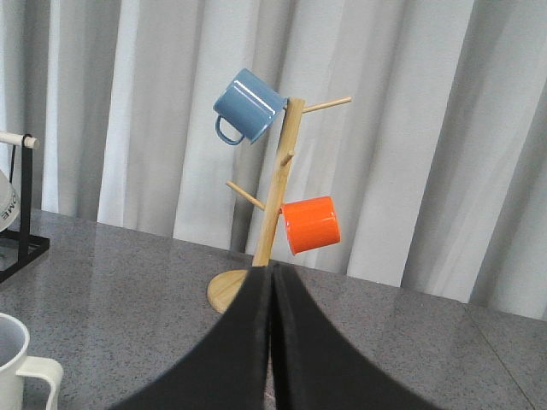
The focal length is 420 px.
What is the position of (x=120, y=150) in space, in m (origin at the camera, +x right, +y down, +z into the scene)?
(-0.247, -0.073, 0.697)

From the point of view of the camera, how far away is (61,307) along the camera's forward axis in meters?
0.504

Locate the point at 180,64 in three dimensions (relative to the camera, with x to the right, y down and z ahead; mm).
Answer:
(-147, -213, 690)

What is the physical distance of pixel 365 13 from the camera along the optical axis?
0.629 metres

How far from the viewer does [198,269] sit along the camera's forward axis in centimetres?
65.3

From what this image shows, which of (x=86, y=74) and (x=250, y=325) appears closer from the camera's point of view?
(x=250, y=325)

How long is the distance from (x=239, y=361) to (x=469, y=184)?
68.3 centimetres

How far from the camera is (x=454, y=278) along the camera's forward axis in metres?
0.722

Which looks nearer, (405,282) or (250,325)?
(250,325)

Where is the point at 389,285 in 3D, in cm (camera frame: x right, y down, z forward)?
(20.5, 15.7, 72.9)

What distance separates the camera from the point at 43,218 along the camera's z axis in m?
0.720

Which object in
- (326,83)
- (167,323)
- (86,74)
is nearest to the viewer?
(167,323)

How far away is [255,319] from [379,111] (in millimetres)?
644

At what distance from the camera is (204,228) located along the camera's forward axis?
2.416 ft

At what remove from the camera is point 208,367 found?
0.067m

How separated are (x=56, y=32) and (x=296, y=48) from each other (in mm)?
366

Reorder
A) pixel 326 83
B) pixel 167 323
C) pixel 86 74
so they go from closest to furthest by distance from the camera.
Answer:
1. pixel 167 323
2. pixel 326 83
3. pixel 86 74

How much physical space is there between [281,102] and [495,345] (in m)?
0.470

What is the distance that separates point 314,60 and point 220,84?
0.494ft

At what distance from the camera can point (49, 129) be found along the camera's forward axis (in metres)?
0.700

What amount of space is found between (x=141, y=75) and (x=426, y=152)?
462mm

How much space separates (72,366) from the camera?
1.383ft

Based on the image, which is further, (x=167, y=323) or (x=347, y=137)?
(x=347, y=137)
